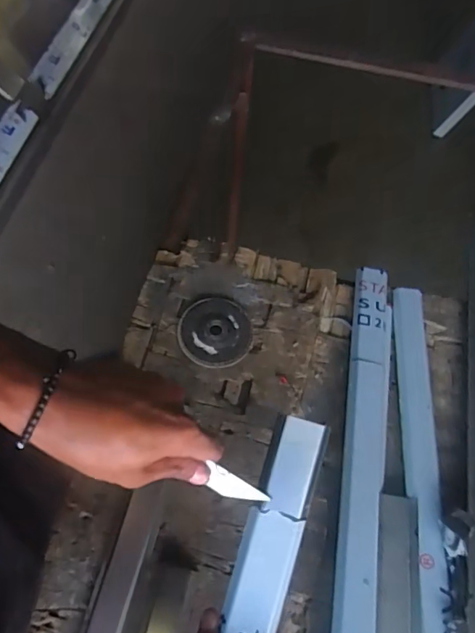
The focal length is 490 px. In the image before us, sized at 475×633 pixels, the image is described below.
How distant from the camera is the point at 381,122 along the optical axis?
197.4cm

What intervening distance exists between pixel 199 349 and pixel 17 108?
1617 mm

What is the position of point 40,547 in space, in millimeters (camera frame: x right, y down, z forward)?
(-184, 215, 446)

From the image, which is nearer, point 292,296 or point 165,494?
point 165,494

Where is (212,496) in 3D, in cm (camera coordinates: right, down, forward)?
(-2.8, 19.8, 53.6)

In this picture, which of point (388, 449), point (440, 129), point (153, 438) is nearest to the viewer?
point (153, 438)

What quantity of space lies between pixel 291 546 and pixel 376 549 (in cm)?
19.5

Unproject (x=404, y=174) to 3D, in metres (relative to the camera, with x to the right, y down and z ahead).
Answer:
(0.694, -0.591, 2.128)

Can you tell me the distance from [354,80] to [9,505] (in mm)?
1871

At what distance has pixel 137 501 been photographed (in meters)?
0.527

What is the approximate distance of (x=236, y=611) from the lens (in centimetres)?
35.4

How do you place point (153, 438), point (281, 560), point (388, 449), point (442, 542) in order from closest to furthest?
point (153, 438), point (281, 560), point (442, 542), point (388, 449)

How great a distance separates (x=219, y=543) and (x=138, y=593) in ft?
0.309

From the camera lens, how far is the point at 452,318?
0.674 meters

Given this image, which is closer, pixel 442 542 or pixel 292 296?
pixel 442 542

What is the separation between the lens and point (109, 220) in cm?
172.6

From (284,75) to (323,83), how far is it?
148mm

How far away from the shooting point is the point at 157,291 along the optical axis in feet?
2.163

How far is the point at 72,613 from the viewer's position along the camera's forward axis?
47.3cm

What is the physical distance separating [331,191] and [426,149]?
1.317 ft

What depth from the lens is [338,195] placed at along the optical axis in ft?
7.204

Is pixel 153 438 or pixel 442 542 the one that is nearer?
pixel 153 438

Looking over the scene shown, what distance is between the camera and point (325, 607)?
494 mm
